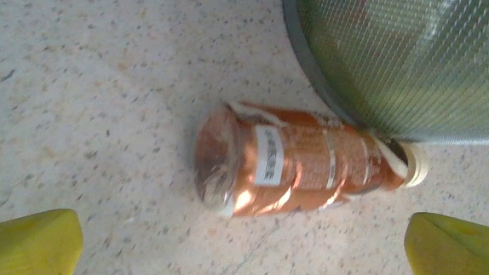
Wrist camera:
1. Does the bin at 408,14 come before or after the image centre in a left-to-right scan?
after
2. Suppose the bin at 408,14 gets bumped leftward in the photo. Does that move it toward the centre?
yes
